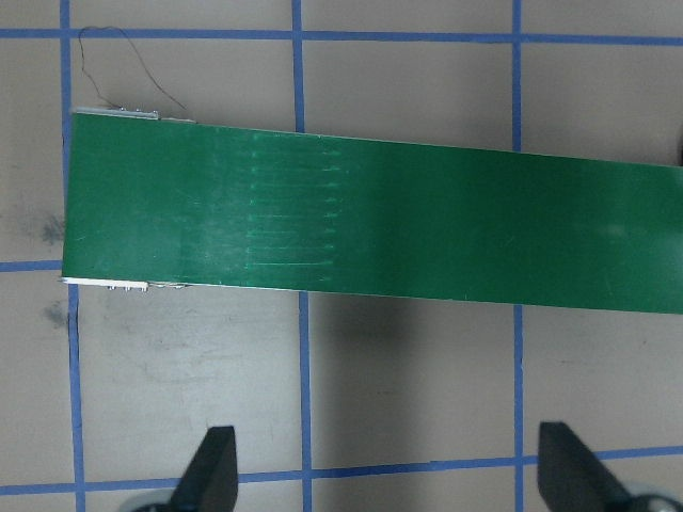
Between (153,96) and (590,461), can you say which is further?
(153,96)

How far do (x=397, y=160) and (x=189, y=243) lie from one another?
21.2cm

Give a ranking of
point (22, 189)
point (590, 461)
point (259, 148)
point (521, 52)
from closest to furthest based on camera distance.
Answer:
1. point (590, 461)
2. point (259, 148)
3. point (22, 189)
4. point (521, 52)

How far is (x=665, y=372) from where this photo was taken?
57.7 centimetres

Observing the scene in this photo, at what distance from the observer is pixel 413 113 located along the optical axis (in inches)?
21.49

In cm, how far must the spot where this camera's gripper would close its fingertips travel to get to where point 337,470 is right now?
42.7

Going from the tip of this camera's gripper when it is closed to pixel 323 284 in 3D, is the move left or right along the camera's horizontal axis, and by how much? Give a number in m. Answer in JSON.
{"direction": "left", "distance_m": 0.033}

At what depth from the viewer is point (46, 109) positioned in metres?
0.51

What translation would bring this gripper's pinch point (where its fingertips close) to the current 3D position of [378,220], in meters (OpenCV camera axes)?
(0.019, -0.092, 0.314)

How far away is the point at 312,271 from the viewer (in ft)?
1.53

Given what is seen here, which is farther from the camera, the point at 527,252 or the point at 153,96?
the point at 153,96

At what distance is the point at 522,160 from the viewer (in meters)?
0.49

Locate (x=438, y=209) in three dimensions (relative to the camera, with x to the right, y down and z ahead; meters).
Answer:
(0.089, -0.044, 0.480)

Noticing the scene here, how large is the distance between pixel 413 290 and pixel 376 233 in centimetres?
6.6

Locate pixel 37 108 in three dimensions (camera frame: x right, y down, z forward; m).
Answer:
(-0.322, -0.154, 0.513)

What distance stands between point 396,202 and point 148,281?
0.798 ft

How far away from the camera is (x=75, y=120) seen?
0.45 metres

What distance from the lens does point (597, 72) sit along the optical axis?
0.56 meters

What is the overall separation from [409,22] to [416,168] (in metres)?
0.18

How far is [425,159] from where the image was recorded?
0.48 metres

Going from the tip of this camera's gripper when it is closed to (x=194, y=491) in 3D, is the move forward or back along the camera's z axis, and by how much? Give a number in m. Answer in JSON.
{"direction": "back", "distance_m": 0.049}

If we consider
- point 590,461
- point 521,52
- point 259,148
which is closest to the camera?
point 590,461

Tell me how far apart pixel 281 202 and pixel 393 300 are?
0.17 m

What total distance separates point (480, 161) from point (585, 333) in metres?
0.25

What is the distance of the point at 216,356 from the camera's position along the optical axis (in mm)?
534

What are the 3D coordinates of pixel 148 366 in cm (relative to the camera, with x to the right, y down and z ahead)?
(-21.1, 11.9, 52.8)
